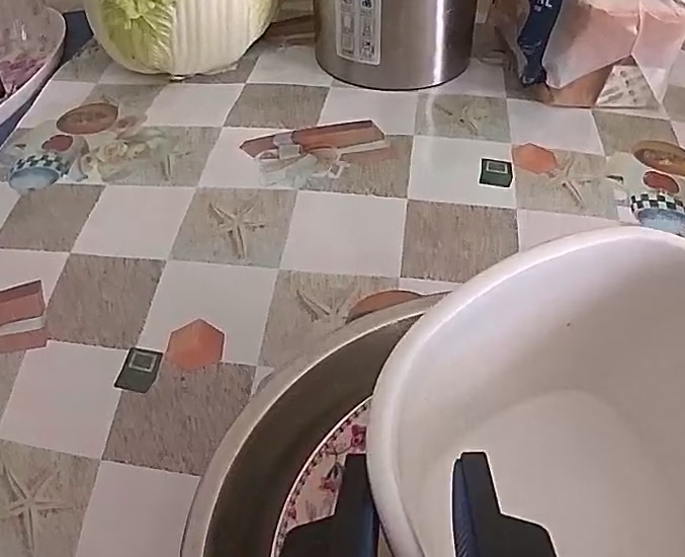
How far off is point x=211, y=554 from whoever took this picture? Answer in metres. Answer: 0.184 metres
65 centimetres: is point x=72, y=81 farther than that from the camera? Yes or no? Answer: no
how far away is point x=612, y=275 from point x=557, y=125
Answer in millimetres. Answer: 314 millimetres
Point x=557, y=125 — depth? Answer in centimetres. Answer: 41.7 centimetres
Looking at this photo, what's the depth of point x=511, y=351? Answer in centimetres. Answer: 14.2 centimetres
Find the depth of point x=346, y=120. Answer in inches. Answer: 16.7 inches
